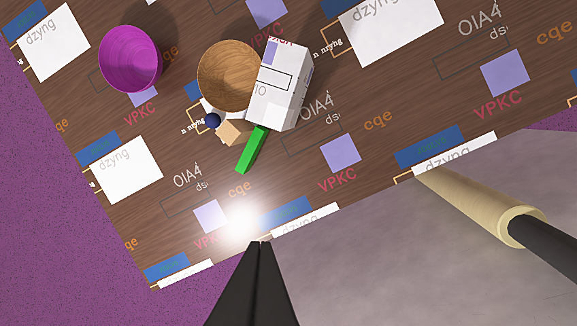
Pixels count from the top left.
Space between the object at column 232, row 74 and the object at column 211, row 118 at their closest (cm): 3.2 centimetres
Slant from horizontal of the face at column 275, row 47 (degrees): 0°
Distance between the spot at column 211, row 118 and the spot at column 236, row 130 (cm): 12.3 centimetres
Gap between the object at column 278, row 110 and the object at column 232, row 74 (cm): 1.3 centimetres
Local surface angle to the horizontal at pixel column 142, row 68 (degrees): 0°
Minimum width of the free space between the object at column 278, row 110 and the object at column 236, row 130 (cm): 3.2 centimetres
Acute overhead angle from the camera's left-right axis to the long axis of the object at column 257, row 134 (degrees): 63°
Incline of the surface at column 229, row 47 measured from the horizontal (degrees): 62°
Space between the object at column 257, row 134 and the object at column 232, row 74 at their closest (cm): 3.9 centimetres
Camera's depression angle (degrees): 77°
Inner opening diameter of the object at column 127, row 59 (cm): 12.9 centimetres
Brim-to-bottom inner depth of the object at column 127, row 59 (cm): 6.2 centimetres
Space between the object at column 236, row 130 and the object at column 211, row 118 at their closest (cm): 3.4 centimetres
